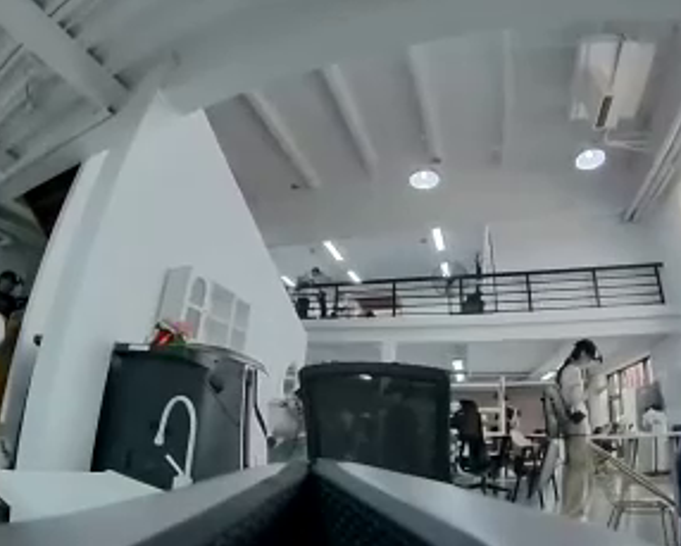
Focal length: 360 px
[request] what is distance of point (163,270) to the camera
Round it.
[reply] 258 centimetres
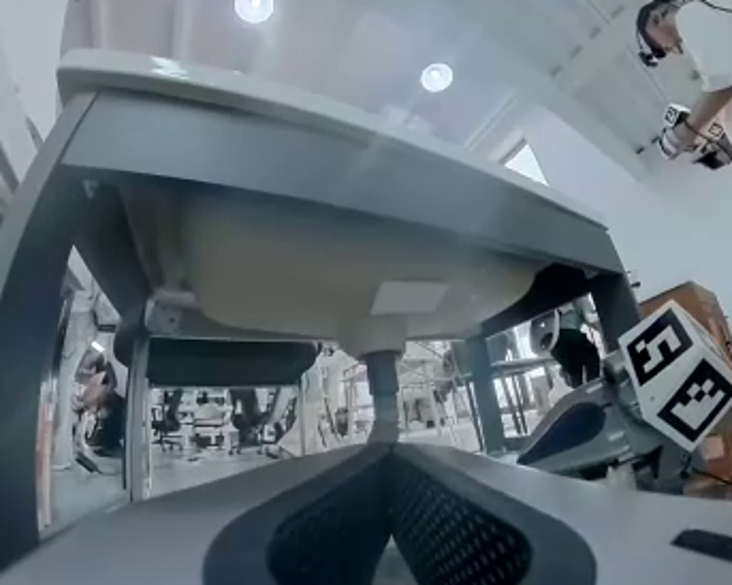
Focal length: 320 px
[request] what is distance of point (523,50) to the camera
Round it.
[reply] 195 centimetres
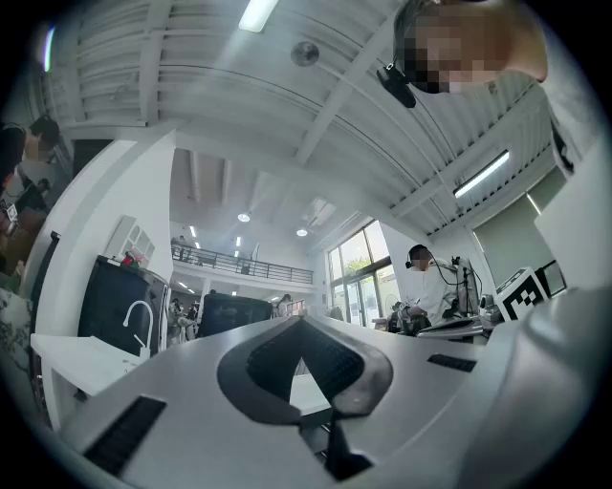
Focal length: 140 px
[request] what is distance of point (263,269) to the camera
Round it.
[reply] 635 centimetres
